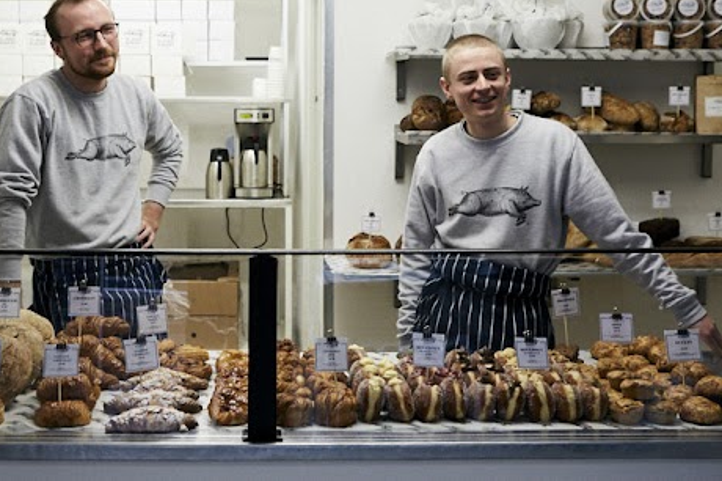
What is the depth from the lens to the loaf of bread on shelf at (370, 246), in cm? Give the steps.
Edge pixels: (346, 247), (391, 247)
True size across the line of sight ≈ 18.3 cm
Size in the image = 391 − 346 = 45 px
Focal length ≈ 1070 px
Depth = focal length × true size ÷ size in the image = 1070 × 18.3 ÷ 45 = 435.1 cm
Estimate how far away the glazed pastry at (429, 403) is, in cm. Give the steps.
Edge pixels: (427, 383), (427, 422)
True size across the line of sight ≈ 7.3 cm
Size in the image = 422 − 383 = 39 px
Depth = focal length × true size ÷ size in the image = 1070 × 7.3 ÷ 39 = 200.3 cm
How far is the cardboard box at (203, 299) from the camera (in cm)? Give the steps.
Edge pixels: (166, 287), (239, 287)
True size across the line of sight ≈ 14.2 cm
Size in the image = 239 − 166 = 73 px
Depth = focal length × true size ÷ size in the image = 1070 × 14.2 ÷ 73 = 208.1 cm
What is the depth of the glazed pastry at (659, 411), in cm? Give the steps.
Edge pixels: (644, 412), (678, 412)
True size across the line of sight ≈ 6.3 cm
Size in the image = 678 − 644 = 34 px
Depth = focal length × true size ÷ size in the image = 1070 × 6.3 ÷ 34 = 198.3 cm
